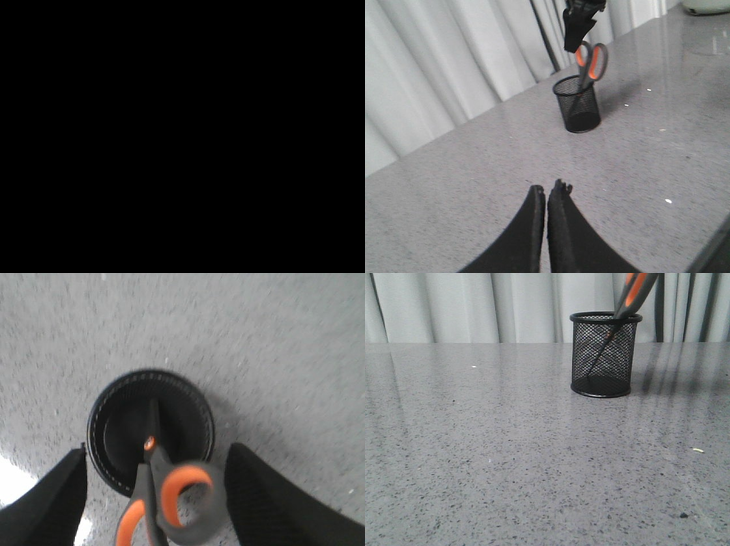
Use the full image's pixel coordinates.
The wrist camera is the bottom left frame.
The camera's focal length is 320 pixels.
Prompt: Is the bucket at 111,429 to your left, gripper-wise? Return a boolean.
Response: True

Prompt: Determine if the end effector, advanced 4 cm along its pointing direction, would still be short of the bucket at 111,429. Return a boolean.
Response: True

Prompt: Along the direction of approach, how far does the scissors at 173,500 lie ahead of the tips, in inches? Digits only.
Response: 0.5

